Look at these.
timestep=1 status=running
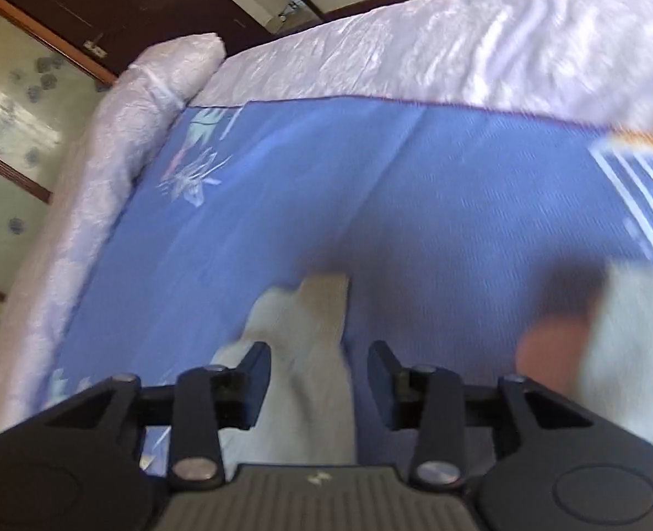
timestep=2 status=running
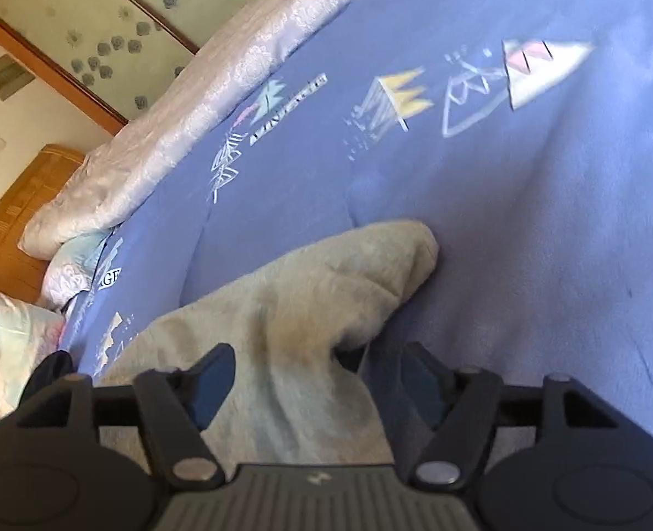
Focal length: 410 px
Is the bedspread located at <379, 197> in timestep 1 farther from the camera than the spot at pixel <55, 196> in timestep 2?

No

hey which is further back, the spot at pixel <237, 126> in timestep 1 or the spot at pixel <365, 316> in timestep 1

The spot at pixel <237, 126> in timestep 1

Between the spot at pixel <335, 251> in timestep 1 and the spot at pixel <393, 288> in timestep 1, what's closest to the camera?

The spot at pixel <393, 288> in timestep 1

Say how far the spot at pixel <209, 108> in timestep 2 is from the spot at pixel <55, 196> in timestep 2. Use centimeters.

119.5 centimeters

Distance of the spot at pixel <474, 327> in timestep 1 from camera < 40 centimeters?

Yes

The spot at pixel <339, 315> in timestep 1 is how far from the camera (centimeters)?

25.3 centimeters

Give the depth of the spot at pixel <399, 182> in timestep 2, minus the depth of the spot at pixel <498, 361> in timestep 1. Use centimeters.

14.1 centimeters

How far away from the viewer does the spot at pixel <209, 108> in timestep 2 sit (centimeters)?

91.7 centimeters

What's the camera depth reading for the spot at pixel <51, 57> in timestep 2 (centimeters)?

191.8 centimeters

